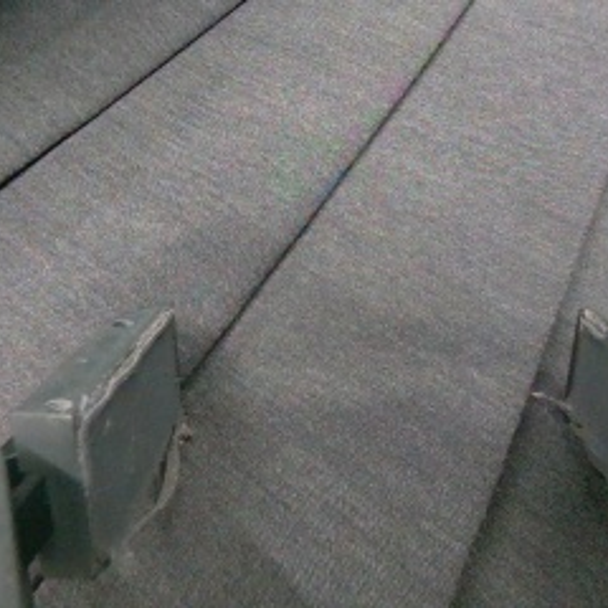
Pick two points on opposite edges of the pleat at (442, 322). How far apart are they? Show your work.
Real size ≈ 5.2 cm
Opposite edges: (287, 260), (536, 359)
Size in the image = √((536 - 287)² + (359 - 260)²) = 268 px
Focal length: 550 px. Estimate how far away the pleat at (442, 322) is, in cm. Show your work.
Depth = focal length × real size / size in the image = 550 × 5.2 / 268 = 10.7 cm
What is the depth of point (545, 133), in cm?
12.8
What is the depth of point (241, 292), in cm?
11.0
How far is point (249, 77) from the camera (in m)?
0.14
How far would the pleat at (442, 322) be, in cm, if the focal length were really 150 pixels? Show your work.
Depth = focal length × real size / size in the image = 150 × 5.2 / 268 = 2.9 cm
